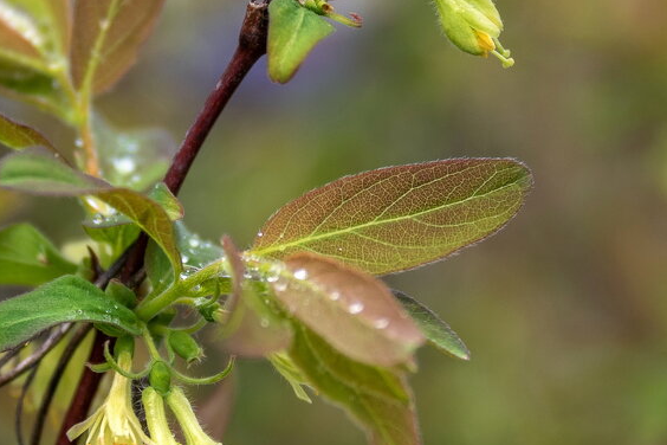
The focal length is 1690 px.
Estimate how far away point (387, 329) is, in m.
0.189
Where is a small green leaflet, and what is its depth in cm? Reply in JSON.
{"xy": [50, 314], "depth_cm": 20.3}
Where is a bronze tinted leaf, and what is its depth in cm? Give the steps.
Pixel: (400, 213)
Opposite edges: (256, 242), (531, 185)
Size in pixels = √((531 - 256)² + (242 - 185)²) = 281 px
Real size ≈ 3.5 cm
Distance = focal length × real size / size in pixels = 1690 × 3.5 / 281 = 21.0 cm
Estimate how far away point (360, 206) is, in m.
0.209
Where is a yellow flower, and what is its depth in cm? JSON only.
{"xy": [114, 437], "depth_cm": 20.6}
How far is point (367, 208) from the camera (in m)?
0.209
